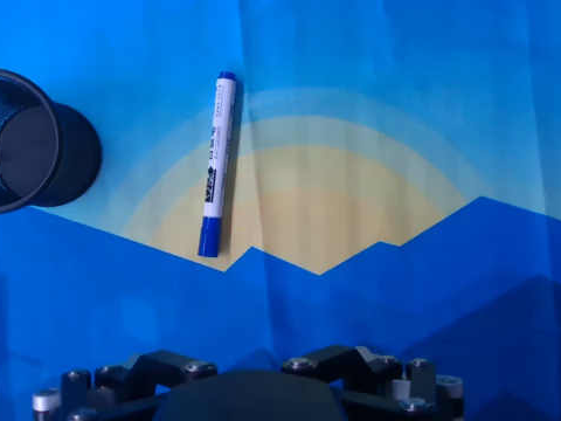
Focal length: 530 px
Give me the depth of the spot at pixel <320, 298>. 42.6 centimetres.
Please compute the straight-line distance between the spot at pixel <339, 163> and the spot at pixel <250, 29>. 12.8 centimetres.
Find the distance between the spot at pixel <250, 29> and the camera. 42.1 centimetres.
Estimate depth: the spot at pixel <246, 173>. 42.1 centimetres.
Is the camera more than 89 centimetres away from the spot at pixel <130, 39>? Nope.
